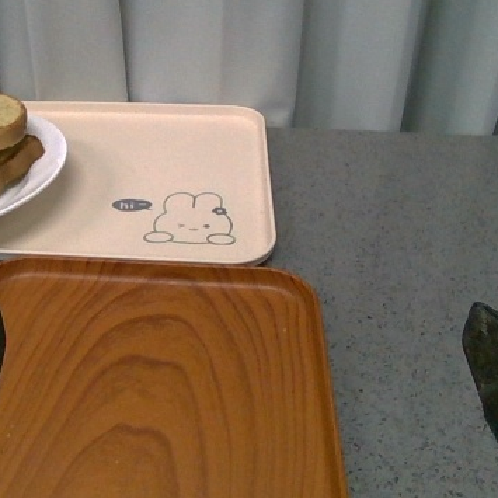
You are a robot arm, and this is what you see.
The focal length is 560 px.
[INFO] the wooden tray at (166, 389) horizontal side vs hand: Left
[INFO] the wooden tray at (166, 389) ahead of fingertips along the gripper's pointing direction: 14.0 centimetres
